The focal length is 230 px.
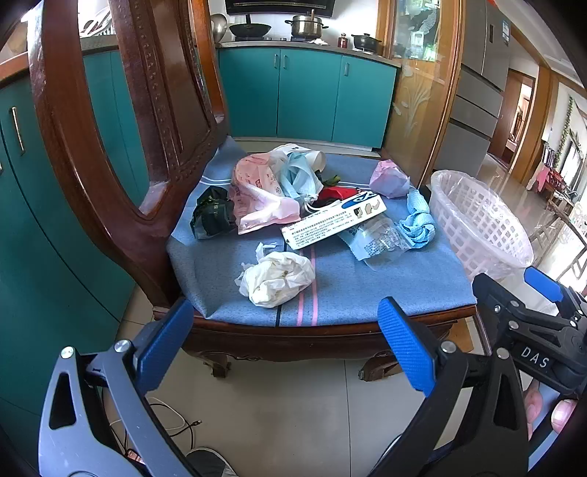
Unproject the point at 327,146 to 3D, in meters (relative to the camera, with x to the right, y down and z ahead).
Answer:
(0.332, -0.699, 1.626)

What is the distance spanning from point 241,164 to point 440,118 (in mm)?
1171

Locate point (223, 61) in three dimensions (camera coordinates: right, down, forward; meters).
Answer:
(-0.417, -1.194, 1.159)

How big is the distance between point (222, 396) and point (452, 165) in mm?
2173

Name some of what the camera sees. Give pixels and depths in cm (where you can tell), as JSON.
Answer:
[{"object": "clear plastic wrapper", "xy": [381, 240]}, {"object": "pink-purple wad", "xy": [388, 180], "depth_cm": 34.9}, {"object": "long white box", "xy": [333, 220], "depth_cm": 26.8}, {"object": "crumpled white tissue wad", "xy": [277, 279], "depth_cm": 20.7}, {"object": "light blue cloth", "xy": [416, 217], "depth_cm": 30.7}, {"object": "lined white basket", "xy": [476, 224]}]

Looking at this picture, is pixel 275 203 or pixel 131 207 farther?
pixel 275 203

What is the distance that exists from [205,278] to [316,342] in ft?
0.47

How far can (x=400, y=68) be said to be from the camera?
1.15 metres

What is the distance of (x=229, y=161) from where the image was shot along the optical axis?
44.5cm

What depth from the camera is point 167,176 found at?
218mm

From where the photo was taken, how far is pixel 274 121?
1.51 meters

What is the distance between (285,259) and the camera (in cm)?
21.3

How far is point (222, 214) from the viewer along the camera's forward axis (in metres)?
0.27

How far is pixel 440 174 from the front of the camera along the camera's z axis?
1.263 ft

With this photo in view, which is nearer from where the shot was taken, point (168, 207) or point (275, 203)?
point (168, 207)

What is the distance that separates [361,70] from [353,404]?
181.2 cm

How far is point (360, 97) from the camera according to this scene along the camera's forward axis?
4.438 feet
